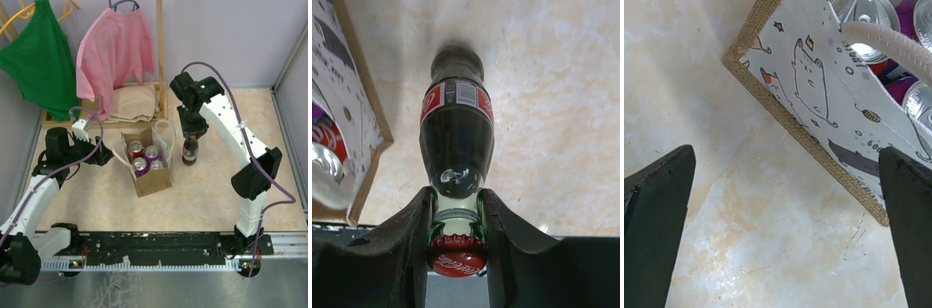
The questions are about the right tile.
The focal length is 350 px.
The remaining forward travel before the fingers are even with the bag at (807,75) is 7.8 cm.
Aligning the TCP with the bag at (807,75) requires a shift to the right.
